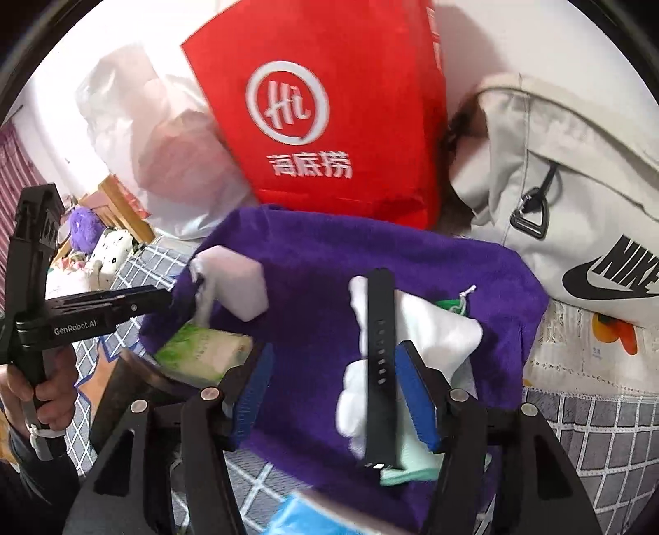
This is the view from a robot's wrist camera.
The additional distance from the camera to the surface at <497, 228>, beyond the surface at <366, 69>, is 2 in.
